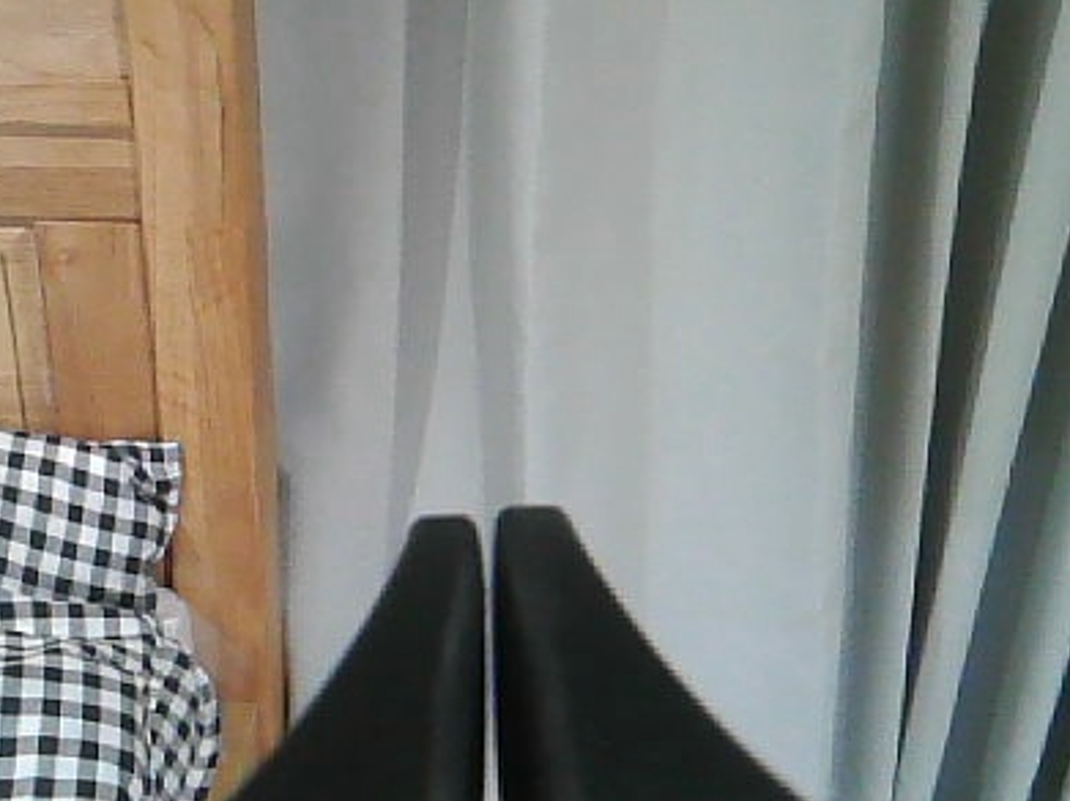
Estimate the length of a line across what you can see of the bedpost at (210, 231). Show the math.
Actual span ≈ 7.1 cm
Edge pixels: (143, 236), (263, 228)
Apparent span = √((263 - 143)² + (236 - 228)²) = 120 px
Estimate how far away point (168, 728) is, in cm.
77.9
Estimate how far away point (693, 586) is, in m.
0.975
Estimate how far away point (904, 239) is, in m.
0.996
